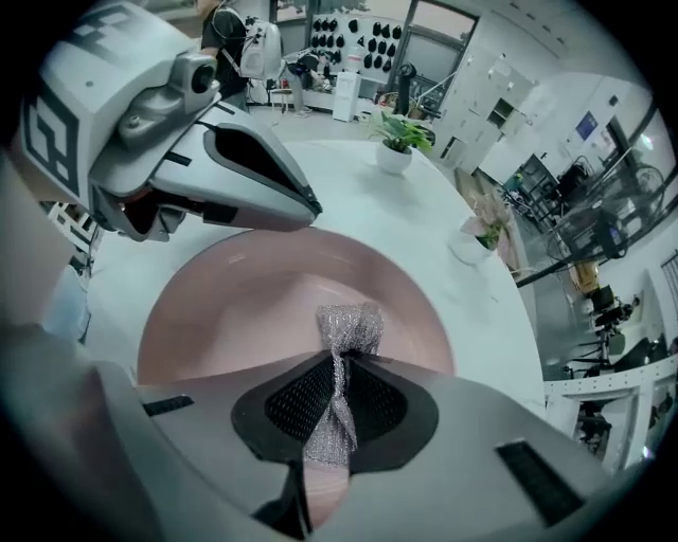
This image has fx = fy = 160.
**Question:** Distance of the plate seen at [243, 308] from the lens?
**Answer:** 13 cm.

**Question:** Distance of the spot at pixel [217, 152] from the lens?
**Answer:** 7 cm.

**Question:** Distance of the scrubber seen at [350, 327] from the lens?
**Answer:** 11 cm.

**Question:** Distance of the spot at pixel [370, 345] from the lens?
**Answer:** 10 cm.

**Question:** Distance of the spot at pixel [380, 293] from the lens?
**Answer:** 14 cm.

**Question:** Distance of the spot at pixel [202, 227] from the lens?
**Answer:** 15 cm.

